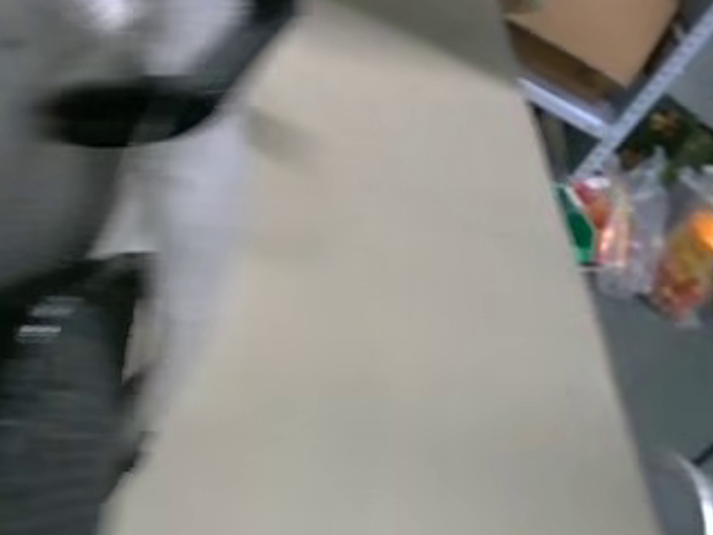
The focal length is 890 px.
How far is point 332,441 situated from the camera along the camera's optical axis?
12.5cm

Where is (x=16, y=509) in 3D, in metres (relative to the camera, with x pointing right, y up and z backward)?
(-0.024, -0.017, -0.064)

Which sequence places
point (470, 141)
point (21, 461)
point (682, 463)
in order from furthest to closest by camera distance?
1. point (682, 463)
2. point (470, 141)
3. point (21, 461)

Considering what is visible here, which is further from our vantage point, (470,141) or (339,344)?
(470,141)

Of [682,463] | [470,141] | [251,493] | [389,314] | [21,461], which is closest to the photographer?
[21,461]

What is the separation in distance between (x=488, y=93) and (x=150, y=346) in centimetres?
16.1

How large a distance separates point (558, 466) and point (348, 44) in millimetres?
116

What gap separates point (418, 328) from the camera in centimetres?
15.5

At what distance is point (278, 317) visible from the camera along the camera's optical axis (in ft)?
0.448

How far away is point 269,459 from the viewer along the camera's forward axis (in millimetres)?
117

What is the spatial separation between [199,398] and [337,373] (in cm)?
2.6

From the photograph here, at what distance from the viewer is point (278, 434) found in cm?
12.1

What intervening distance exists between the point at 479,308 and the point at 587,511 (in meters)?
0.042

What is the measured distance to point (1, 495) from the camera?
6.1 centimetres

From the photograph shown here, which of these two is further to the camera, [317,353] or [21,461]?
[317,353]

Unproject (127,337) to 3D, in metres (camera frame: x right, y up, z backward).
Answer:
(-0.024, -0.007, -0.094)

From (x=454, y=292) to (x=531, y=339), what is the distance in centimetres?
1.8

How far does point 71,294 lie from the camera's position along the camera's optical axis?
0.259ft

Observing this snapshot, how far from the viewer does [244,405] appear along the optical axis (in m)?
0.120

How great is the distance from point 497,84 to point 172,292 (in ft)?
0.533

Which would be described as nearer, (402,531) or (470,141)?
(402,531)

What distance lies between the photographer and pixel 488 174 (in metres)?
0.209

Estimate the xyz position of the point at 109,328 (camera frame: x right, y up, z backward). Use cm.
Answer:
(-2.4, -0.6, -8.7)
